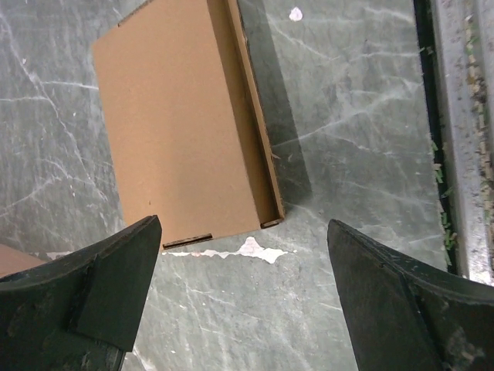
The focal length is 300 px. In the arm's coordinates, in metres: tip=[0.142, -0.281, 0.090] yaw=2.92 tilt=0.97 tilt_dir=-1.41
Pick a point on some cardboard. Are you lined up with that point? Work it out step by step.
Cardboard: pixel (184, 119)
Going straight down, the gripper lands at: (303, 213)
Error right in the image ≈ -0.080 m
Error up in the image ≈ 0.070 m
Image right, in the arm's axes = (cos(yaw), sin(yaw)) = (cos(2.92), sin(2.92)) = (-0.976, 0.220)
Image up, in the arm's axes = (-sin(yaw), cos(yaw)) = (-0.220, -0.976)
Move = error right · image right + error up · image up = -0.080 · (-0.976, 0.220) + 0.070 · (-0.220, -0.976) = (0.063, -0.086) m
Goal = tip + move = (0.142, -0.281) + (0.063, -0.086) = (0.205, -0.367) m
Length of the move = √(0.063² + (-0.086)²) = 0.107 m
Lined up (within 0.02 m)? 0.107 ≥ 0.02, so no
